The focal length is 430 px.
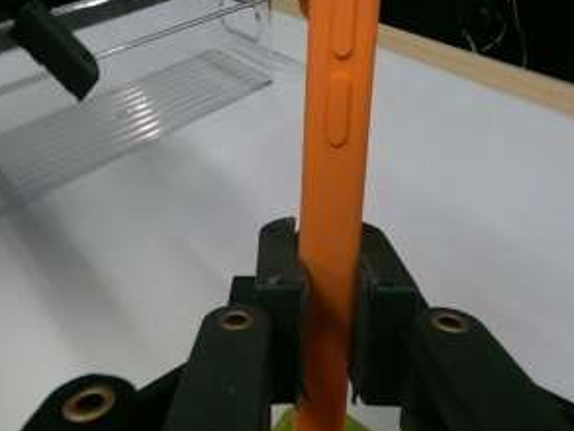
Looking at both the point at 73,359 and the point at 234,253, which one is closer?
the point at 73,359

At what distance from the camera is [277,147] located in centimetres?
30.4

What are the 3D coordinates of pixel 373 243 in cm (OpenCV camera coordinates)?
(1.8, 0.6, 9.1)

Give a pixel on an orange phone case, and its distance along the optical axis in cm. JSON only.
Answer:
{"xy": [337, 134], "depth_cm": 7.6}

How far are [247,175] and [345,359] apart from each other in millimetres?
208

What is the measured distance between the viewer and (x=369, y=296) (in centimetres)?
7.5

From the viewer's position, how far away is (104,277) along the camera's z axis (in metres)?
0.228

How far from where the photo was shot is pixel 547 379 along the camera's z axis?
183mm

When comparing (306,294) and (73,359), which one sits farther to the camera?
(73,359)

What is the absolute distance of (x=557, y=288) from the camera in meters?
0.215

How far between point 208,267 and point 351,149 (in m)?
0.168

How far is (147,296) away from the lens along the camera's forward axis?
0.218 metres

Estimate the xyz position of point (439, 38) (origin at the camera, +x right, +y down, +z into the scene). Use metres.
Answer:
(0.462, -0.537, 1.305)

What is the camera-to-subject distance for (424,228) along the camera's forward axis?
0.809ft

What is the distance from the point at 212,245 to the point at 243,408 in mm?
194

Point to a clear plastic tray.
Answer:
[104, 95]

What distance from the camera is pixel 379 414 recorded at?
6.87 inches

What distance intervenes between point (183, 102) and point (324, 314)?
30.4 cm

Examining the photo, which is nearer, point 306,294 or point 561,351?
point 306,294
